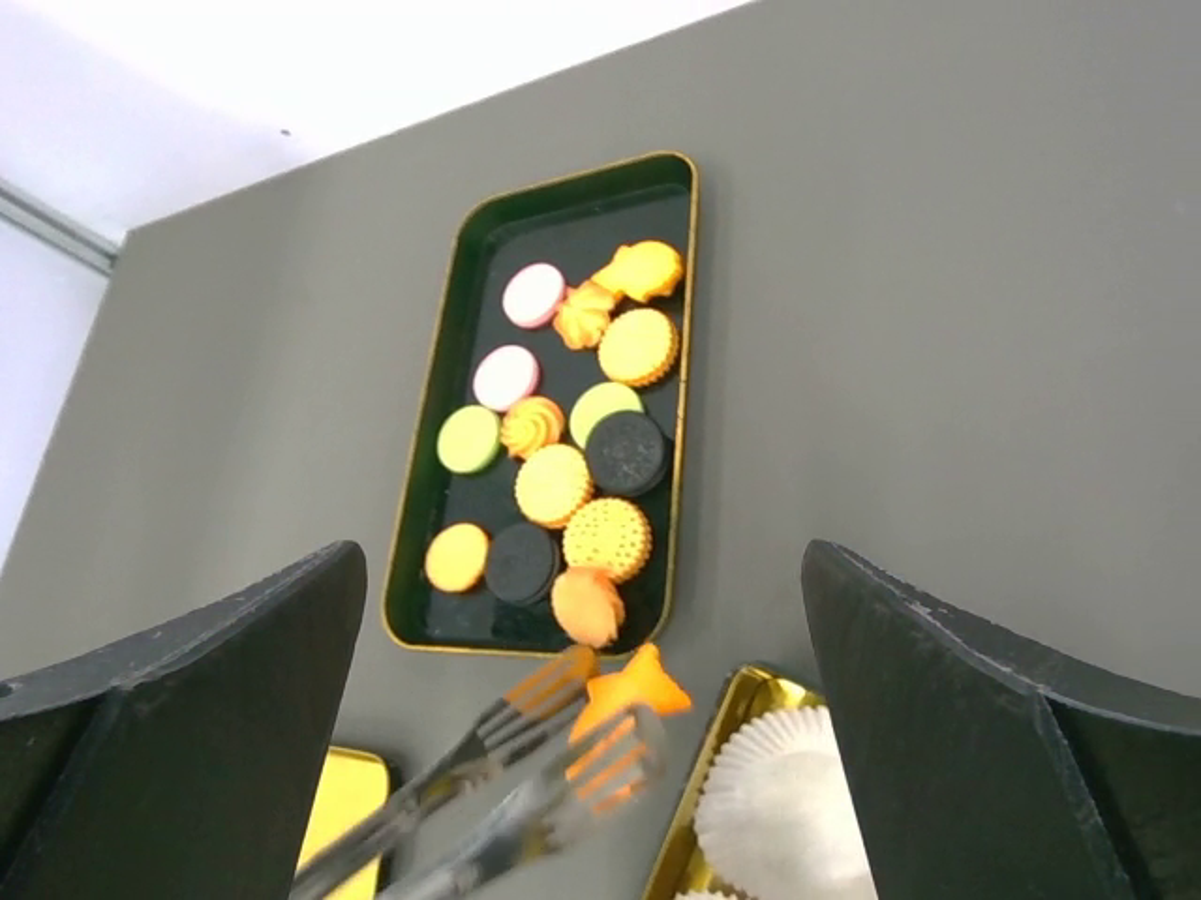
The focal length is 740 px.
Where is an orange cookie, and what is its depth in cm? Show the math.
Location: (640, 345)
Edges: (599, 347), (678, 347)
Size in pixels = 678 - 599 = 79 px
Physical size ≈ 4.8 cm
Depth = focal length × physical size / size in pixels = 740 × 4.8 / 79 = 45.0 cm
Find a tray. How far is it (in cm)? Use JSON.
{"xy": [569, 224], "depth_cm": 50.6}
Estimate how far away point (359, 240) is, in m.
0.610
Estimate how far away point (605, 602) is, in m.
0.361
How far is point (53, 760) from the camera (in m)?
0.064
